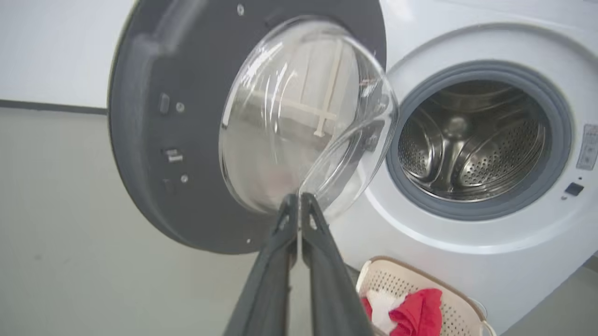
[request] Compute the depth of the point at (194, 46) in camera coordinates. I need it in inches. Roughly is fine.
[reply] 8 inches
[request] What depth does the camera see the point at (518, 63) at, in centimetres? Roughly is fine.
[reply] 41 centimetres
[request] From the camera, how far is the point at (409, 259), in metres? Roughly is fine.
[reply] 0.64 metres
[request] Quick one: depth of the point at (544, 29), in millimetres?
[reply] 361 millimetres
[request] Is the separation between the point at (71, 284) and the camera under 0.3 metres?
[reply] no
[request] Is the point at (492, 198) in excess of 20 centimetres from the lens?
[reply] yes
